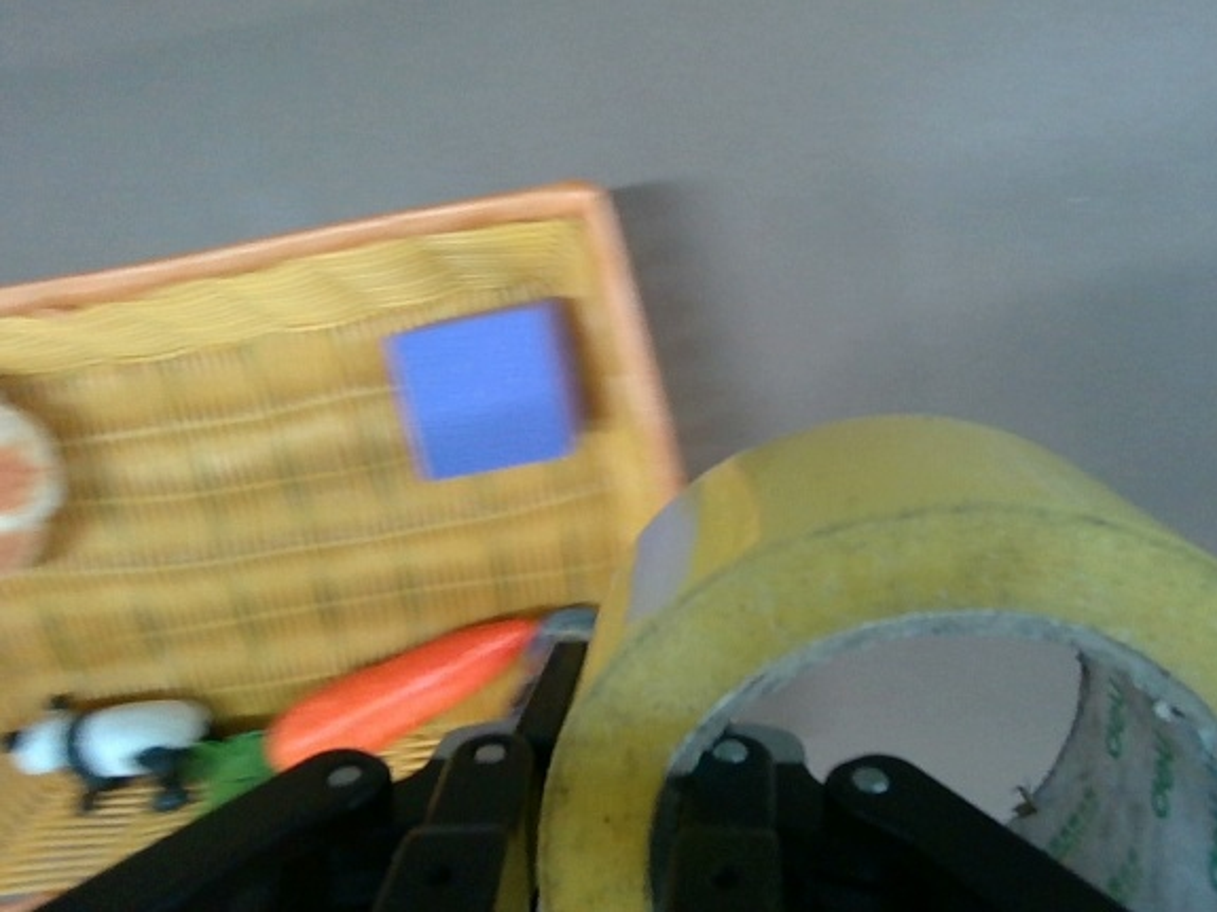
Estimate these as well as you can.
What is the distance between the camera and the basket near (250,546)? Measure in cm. 40.6
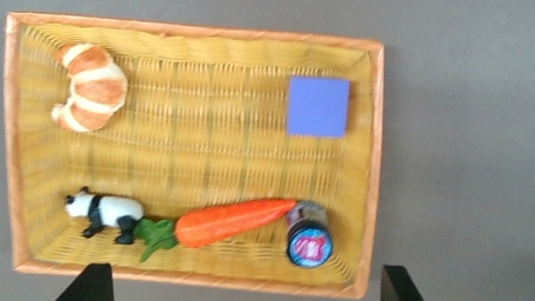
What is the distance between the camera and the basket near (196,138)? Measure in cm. 54.9
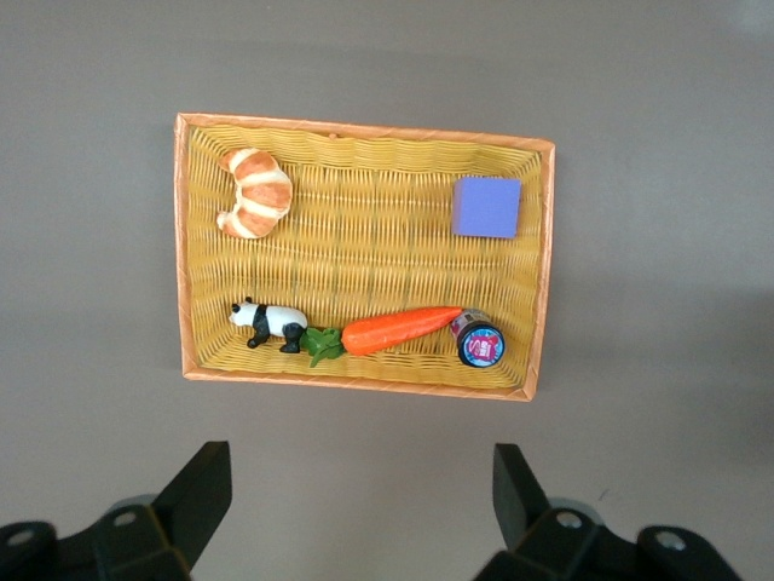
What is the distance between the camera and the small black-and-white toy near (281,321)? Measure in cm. 54.2
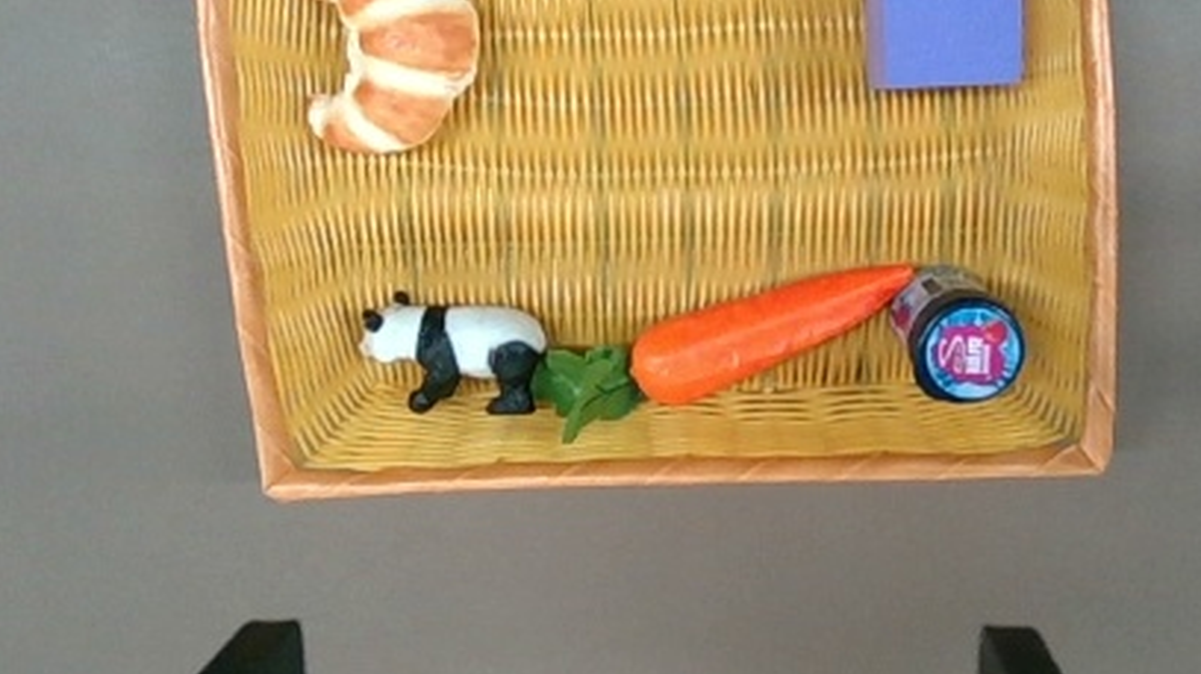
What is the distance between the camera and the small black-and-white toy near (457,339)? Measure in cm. 55.2
